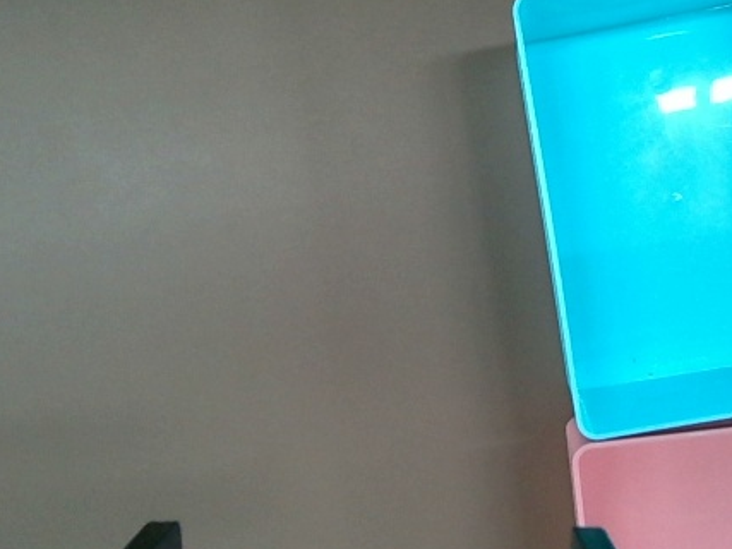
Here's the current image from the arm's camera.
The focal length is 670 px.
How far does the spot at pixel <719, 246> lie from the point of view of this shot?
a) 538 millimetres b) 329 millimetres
a
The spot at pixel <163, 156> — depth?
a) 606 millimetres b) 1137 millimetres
a
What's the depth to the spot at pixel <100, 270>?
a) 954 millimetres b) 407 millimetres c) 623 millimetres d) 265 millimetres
c
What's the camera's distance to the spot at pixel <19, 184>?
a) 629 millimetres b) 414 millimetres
a
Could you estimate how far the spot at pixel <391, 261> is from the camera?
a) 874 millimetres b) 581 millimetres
b
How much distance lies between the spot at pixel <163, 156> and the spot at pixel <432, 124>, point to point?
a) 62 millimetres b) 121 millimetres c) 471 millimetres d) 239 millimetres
d
